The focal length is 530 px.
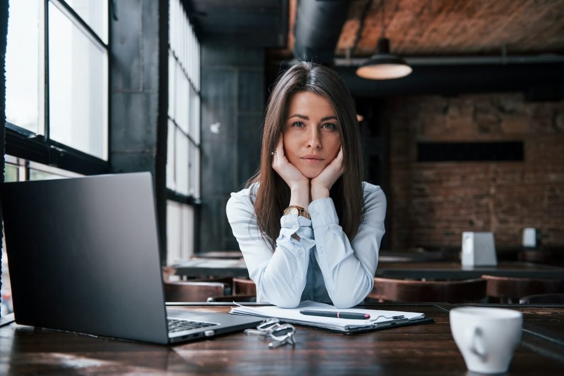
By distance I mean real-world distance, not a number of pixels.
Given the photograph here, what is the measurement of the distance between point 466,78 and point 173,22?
156 inches

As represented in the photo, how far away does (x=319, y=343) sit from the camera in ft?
2.97

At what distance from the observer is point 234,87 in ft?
24.1

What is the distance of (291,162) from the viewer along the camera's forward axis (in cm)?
164

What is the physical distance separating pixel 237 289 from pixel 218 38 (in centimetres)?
519

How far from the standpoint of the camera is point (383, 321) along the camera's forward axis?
1.05m

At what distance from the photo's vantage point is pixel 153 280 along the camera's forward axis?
82 cm

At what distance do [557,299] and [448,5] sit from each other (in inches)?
203

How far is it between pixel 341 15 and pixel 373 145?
12.5ft

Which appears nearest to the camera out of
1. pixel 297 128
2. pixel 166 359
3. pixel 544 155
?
pixel 166 359

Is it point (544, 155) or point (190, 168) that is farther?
point (544, 155)

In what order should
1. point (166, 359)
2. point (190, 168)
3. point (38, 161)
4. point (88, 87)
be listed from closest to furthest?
point (166, 359)
point (38, 161)
point (88, 87)
point (190, 168)

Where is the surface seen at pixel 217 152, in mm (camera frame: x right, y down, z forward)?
(-878, -479, 7301)

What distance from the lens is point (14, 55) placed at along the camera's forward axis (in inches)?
88.4

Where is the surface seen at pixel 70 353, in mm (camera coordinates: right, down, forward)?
(-334, 261, 842)

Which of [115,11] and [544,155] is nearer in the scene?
[115,11]

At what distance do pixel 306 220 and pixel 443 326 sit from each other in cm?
54

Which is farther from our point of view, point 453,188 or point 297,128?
point 453,188

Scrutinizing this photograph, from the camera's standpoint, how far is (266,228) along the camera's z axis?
62.4 inches

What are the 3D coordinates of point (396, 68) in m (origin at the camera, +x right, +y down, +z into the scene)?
(1.11, -1.16, 5.16)

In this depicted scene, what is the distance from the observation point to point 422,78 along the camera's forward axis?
718 centimetres

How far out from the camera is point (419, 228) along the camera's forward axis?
29.6ft

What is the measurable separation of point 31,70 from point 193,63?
4542 mm
